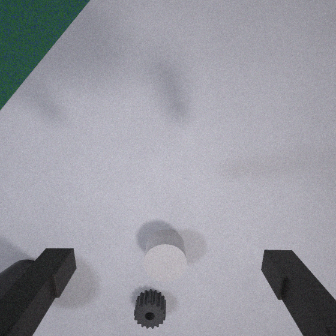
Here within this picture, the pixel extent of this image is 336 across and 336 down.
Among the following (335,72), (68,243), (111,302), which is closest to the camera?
(335,72)

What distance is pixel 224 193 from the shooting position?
255 mm

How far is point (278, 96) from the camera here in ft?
0.748

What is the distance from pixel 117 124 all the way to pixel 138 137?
2.8cm

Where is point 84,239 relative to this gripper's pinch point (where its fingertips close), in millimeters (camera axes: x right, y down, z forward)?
(-112, 45, 157)

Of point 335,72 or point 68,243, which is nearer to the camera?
point 335,72

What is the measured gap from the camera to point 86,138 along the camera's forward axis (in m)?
0.239

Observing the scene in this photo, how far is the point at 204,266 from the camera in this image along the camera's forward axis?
279mm

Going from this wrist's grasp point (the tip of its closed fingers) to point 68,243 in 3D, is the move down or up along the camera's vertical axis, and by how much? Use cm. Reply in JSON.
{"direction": "down", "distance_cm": 5.2}

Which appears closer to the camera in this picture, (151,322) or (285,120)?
(285,120)

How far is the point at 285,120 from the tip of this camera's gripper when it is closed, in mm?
211

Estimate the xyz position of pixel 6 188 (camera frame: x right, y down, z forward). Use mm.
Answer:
(-203, 25, 253)

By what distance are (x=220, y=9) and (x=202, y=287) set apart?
0.344m

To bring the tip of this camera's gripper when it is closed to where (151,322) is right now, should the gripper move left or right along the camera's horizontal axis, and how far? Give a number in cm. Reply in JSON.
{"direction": "left", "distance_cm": 2.3}

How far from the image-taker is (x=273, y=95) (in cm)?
22.8

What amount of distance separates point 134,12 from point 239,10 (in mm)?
109

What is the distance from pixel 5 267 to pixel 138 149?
0.830 feet

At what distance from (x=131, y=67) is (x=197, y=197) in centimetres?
17.1

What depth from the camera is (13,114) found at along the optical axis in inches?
9.15

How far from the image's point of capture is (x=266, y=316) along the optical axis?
0.981ft

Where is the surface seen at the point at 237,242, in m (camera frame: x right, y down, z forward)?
(0.094, 0.100, 0.271)

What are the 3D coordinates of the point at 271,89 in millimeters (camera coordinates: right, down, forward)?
(116, -89, 226)

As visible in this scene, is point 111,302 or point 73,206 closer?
point 73,206

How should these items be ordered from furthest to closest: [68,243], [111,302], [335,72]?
[111,302], [68,243], [335,72]

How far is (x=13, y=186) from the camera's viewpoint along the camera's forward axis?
0.253m

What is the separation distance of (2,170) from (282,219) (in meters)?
0.360

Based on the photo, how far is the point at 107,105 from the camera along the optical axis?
23.0 cm
